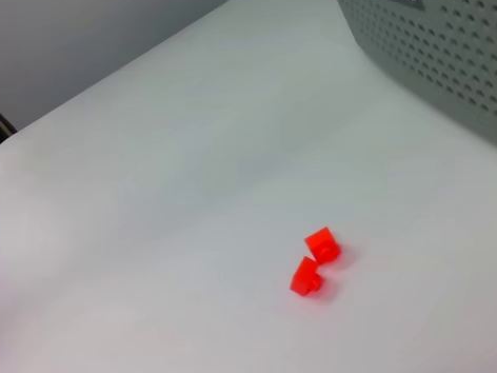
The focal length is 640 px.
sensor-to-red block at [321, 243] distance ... 366 mm
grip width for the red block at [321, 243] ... 15 mm
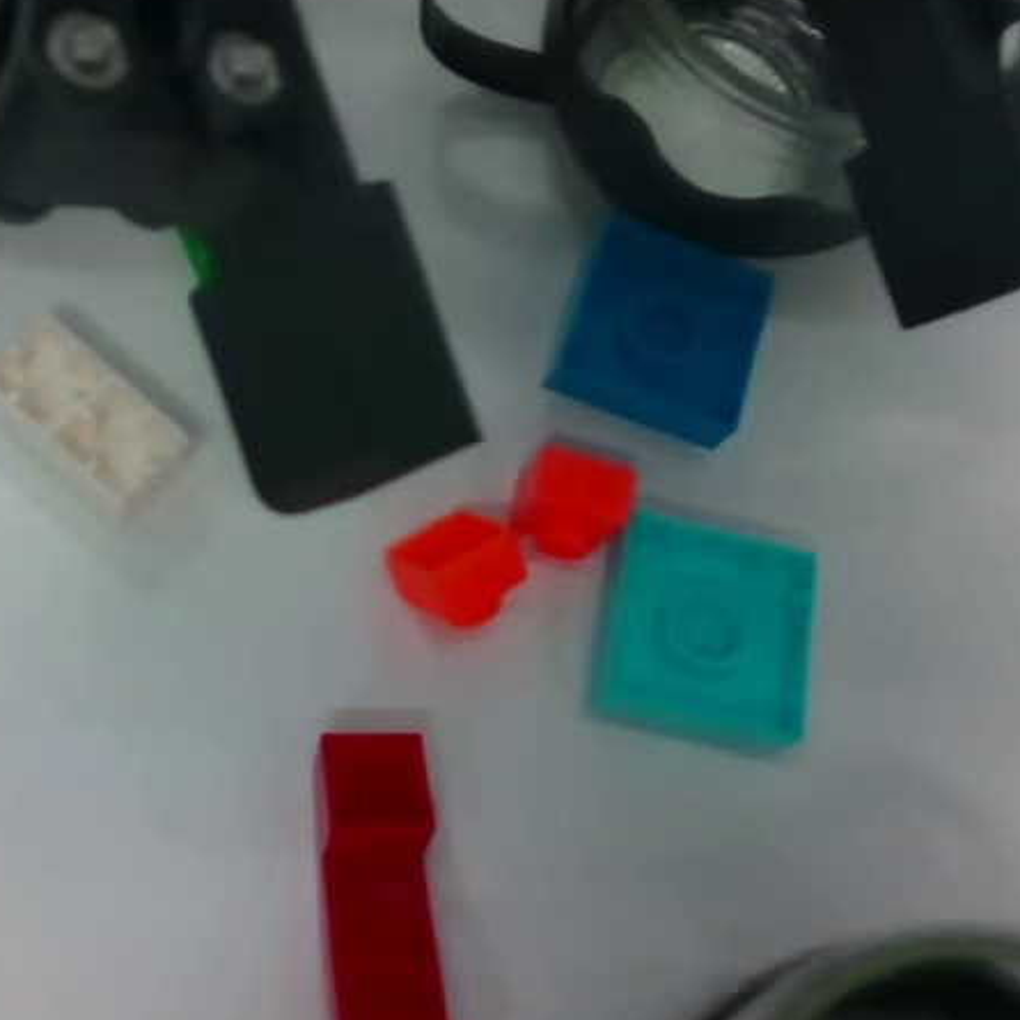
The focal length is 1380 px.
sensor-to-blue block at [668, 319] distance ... 236 mm
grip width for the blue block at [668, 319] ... 32 mm
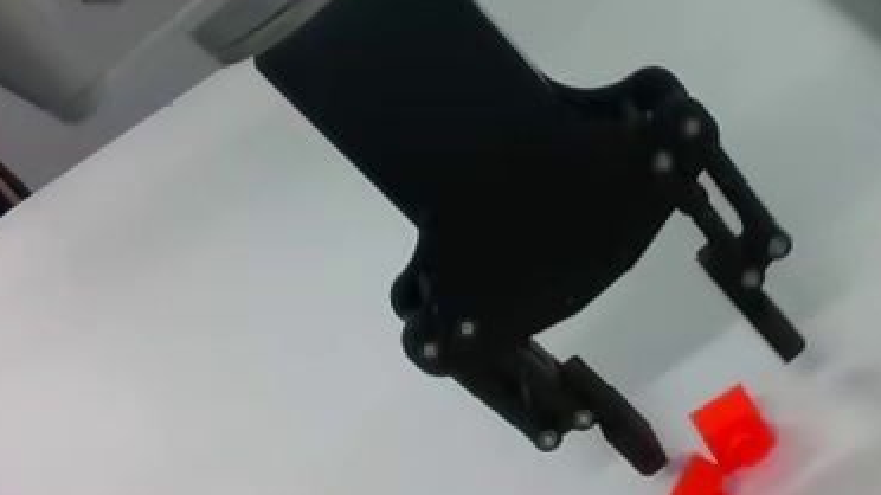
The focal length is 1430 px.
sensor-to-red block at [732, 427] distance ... 357 mm
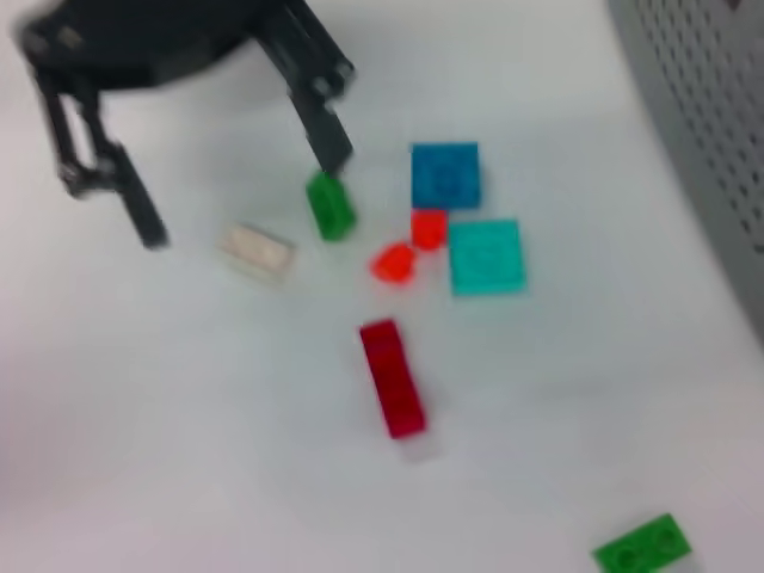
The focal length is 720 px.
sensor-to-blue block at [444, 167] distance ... 339 mm
